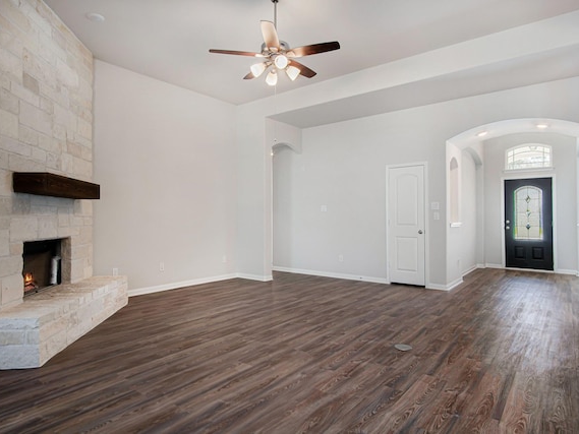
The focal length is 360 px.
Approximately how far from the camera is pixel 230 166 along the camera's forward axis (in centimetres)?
676

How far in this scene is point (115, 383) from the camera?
2.46m

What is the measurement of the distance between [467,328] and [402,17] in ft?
11.1

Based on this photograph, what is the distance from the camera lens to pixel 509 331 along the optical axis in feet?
12.3

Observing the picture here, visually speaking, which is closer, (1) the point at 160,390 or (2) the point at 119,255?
(1) the point at 160,390

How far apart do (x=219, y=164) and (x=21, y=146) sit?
11.7 ft

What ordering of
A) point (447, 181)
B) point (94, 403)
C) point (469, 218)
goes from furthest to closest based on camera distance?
1. point (469, 218)
2. point (447, 181)
3. point (94, 403)

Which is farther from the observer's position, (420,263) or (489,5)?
(420,263)

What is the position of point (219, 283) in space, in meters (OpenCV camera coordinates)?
(-1.25, 1.17, 6.24)

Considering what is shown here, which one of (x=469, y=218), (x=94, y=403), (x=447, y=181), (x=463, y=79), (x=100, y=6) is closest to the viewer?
(x=94, y=403)

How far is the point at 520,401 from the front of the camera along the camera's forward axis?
230 cm

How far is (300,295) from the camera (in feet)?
17.6

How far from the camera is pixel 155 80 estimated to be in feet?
17.8

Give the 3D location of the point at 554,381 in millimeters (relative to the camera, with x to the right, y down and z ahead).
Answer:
(1878, 1172, 2587)

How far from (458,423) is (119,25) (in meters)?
4.78

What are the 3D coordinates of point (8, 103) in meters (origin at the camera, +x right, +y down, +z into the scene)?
(-2.44, -0.99, 3.01)

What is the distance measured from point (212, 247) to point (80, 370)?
374cm

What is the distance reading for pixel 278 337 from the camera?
345cm

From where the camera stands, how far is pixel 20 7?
319 cm

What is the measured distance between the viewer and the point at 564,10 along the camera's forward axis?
378 centimetres

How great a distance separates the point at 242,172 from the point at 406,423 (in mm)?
5424

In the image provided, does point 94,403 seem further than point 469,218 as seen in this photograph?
No

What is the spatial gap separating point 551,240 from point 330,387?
770cm
